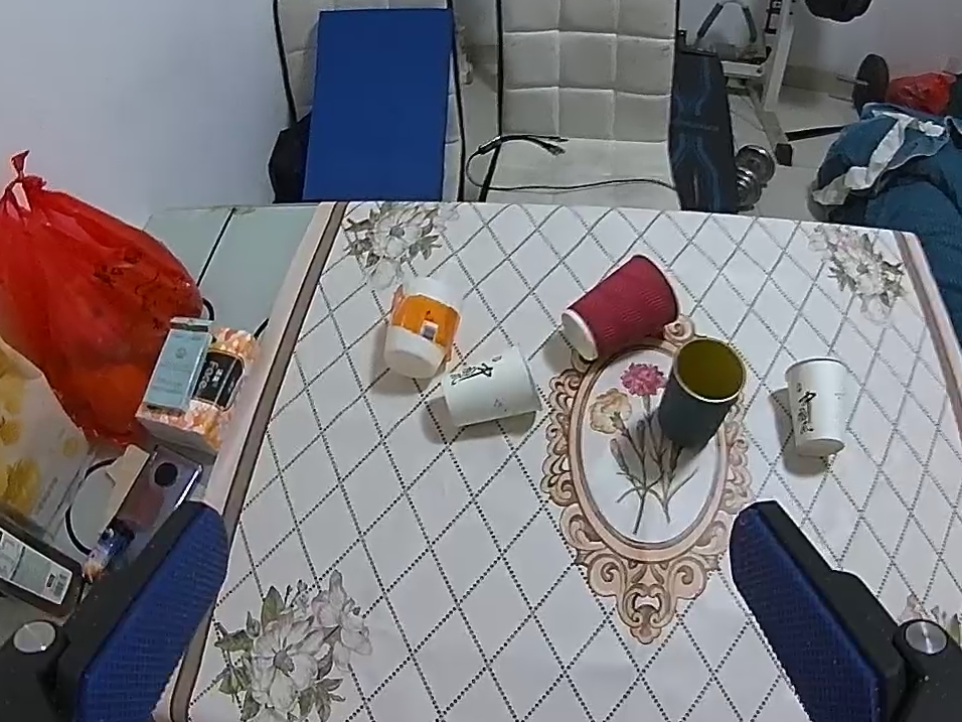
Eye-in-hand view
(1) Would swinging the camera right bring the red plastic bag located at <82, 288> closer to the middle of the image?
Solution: no
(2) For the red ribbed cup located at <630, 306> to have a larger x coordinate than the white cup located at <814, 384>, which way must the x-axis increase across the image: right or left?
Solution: left
